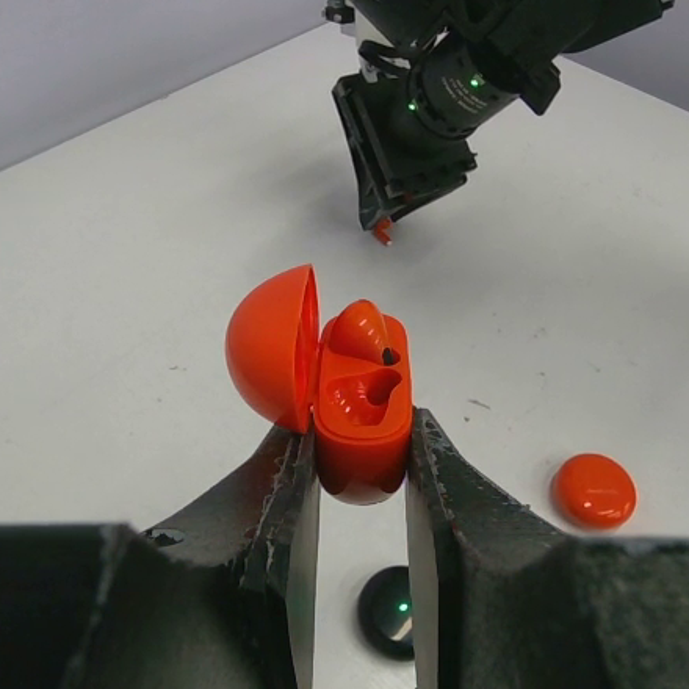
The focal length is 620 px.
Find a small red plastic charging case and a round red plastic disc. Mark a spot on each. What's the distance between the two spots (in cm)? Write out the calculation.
Small red plastic charging case: at (342, 379), depth ≈ 13.2 cm
Round red plastic disc: at (592, 489), depth ≈ 37.4 cm
Difference in the image plane ≈ 16.5 cm
Depth difference = 37.4 − 13.2 = 24.2 cm
Distance = √(difference in the image plane² + depth difference²) = √(16.5² + 24.2²) = 29.3 cm
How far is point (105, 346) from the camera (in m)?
0.44
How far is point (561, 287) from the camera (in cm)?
50.5
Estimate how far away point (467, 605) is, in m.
0.05
